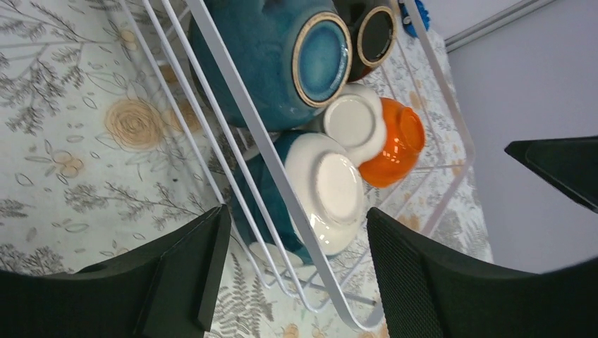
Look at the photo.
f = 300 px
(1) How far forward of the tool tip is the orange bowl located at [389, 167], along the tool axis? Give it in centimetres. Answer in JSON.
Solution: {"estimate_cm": 14.2}
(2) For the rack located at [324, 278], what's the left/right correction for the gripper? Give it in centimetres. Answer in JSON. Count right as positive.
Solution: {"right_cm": 1.6}
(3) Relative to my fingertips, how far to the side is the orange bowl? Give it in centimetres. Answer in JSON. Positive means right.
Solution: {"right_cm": 10.2}
